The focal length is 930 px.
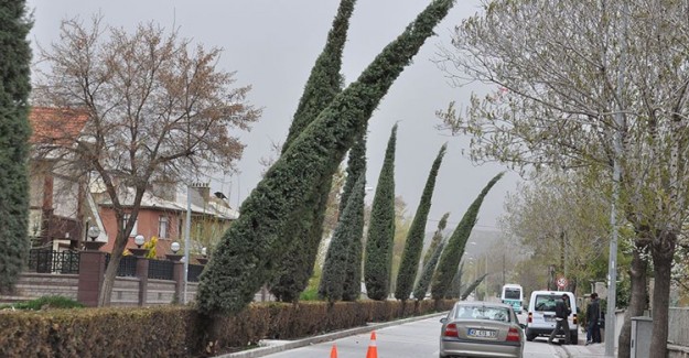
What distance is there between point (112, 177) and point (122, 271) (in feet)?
11.4

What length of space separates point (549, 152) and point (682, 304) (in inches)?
420

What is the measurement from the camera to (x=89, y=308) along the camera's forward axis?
43.9 ft

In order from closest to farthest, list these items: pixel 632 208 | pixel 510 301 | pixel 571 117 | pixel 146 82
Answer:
pixel 632 208 < pixel 571 117 < pixel 146 82 < pixel 510 301

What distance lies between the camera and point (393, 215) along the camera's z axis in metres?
42.4

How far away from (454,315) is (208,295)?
6133 millimetres

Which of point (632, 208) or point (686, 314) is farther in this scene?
point (686, 314)

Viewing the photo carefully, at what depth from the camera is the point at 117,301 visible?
31.6 meters

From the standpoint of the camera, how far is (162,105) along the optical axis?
1278 inches

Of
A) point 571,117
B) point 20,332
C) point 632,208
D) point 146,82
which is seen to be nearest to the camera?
point 20,332

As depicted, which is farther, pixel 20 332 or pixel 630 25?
pixel 630 25

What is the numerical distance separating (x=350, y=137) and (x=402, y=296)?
3126 centimetres

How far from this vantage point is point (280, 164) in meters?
17.9

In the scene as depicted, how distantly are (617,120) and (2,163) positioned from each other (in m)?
10.6

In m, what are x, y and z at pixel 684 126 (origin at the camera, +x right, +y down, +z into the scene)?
(5.24, -0.82, 14.30)

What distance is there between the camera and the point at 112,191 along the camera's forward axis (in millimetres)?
31266

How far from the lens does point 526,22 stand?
16859 millimetres

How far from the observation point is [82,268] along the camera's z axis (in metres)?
29.6

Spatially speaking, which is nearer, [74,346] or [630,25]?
[74,346]

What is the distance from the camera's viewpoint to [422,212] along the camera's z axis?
49.7m

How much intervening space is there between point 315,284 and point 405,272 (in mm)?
6245

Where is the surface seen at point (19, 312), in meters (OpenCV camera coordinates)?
(-3.85, 1.58, 10.96)

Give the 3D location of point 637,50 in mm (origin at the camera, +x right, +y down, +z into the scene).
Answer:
(4960, -2182, 15656)
